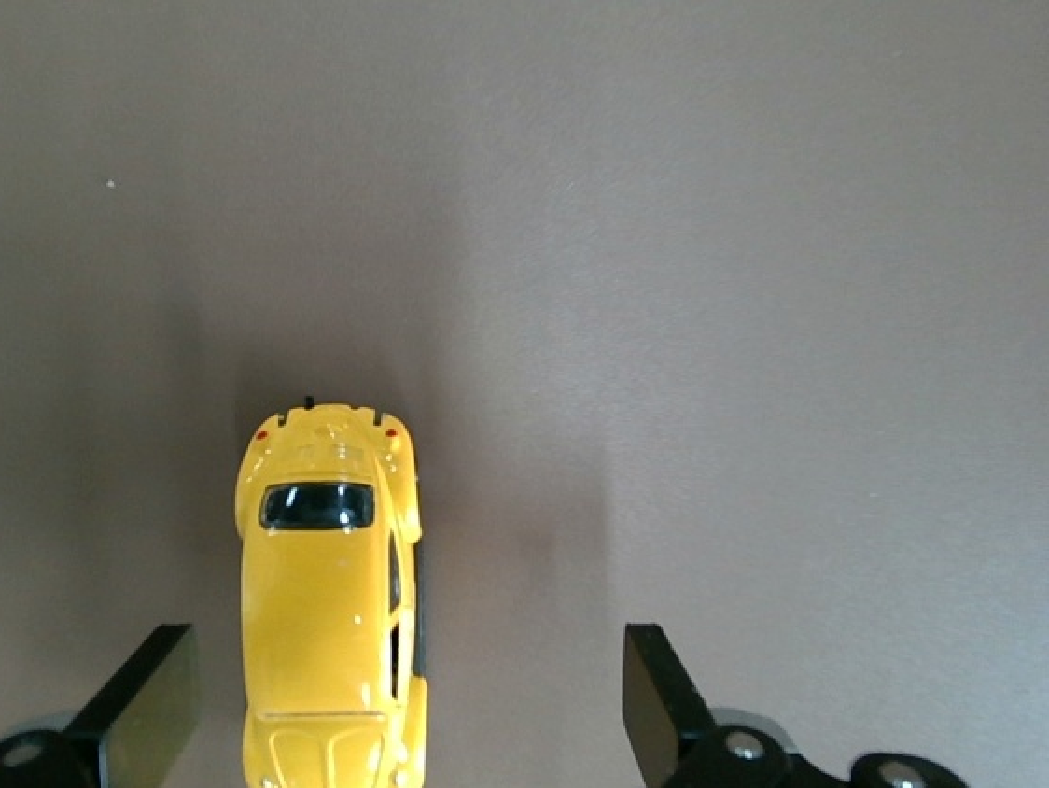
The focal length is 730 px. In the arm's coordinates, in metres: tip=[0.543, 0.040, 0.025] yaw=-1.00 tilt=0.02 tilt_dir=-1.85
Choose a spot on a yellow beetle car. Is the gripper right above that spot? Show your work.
Yellow beetle car: pixel (329, 529)
Spot straight below the gripper: (414, 611)
Error right in the image ≈ -0.018 m
Error up in the image ≈ 0.026 m
Image right, in the arm's axes = (cos(yaw), sin(yaw)) = (cos(-1.00), sin(-1.00)) = (0.540, -0.841)
Image up, in the arm's axes = (-sin(yaw), cos(yaw)) = (0.841, 0.540)
Move = error right · image right + error up · image up = -0.018 · (0.540, -0.841) + 0.026 · (0.841, 0.540) = (0.012, 0.029) m
Goal = tip + move = (0.543, 0.040) + (0.012, 0.029) = (0.555, 0.069) m
Distance to move = √(0.012² + 0.029²) = 0.031 m
Lined up (within 0.02 m)? 0.031 ≥ 0.02, so no
